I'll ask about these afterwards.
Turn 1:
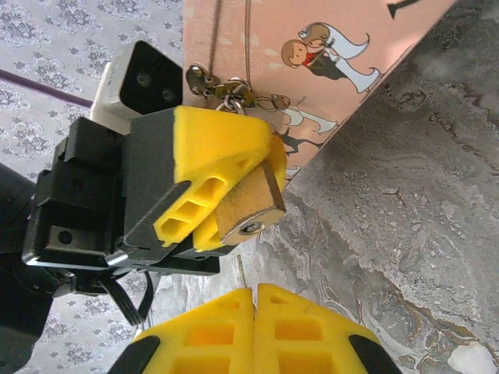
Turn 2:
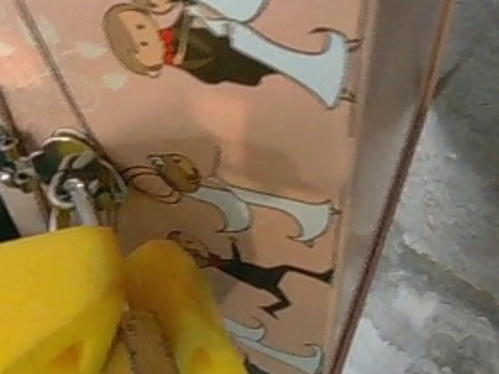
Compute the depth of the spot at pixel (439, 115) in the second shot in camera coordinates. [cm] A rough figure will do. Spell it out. thirty-one centimetres
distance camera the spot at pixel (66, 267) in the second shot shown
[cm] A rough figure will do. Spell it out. eleven centimetres
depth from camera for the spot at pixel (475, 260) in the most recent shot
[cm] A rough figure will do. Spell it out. twenty-seven centimetres
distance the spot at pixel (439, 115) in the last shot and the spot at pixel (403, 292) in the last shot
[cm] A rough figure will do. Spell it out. eight centimetres
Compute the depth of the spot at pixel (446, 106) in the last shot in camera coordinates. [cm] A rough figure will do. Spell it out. thirty-one centimetres
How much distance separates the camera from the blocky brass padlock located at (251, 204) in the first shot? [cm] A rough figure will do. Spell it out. twelve centimetres
